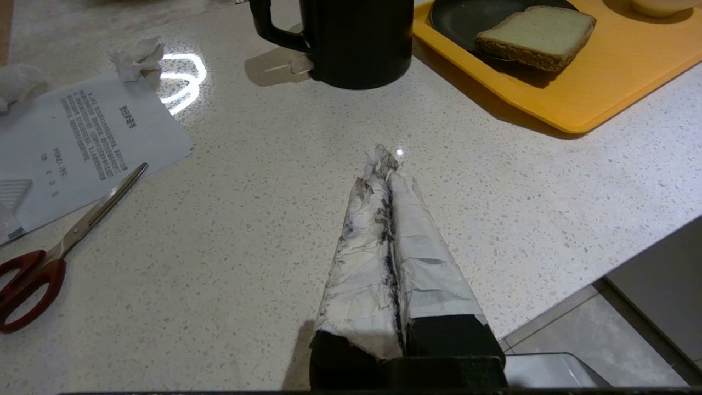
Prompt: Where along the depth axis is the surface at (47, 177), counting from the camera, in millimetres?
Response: 406 millimetres

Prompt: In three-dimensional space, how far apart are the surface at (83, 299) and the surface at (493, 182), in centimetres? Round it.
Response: 39 centimetres

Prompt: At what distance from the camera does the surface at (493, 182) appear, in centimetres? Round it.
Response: 35 centimetres

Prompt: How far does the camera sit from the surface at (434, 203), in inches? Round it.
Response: 13 inches

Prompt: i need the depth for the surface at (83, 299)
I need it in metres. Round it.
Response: 0.31 metres

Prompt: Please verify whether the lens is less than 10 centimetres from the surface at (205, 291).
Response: no

